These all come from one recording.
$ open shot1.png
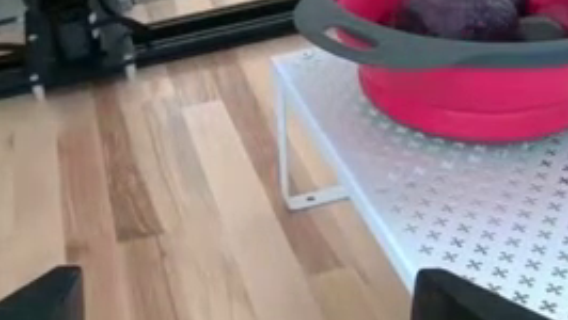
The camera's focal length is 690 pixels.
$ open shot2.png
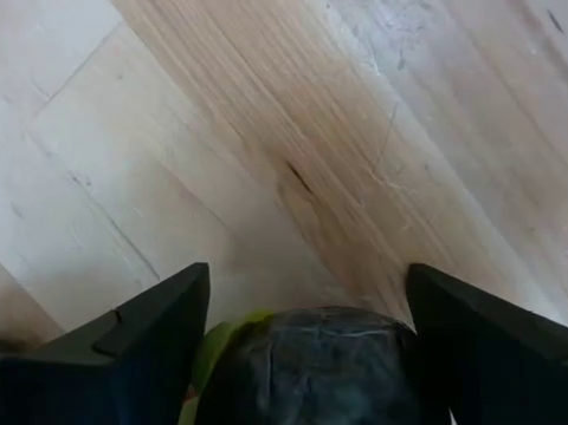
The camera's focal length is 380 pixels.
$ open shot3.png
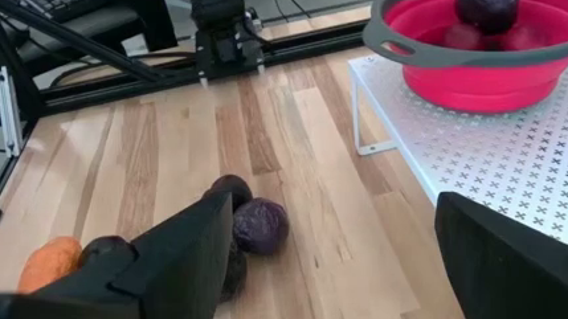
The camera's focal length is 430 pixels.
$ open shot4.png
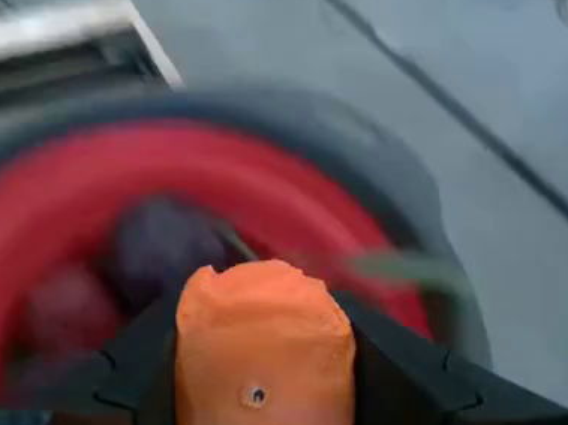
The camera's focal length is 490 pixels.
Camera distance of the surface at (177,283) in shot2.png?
3.5 in
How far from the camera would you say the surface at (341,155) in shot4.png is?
7.9 in
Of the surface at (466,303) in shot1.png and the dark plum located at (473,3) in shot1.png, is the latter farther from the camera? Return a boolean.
True
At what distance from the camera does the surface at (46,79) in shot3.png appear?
36.0 in
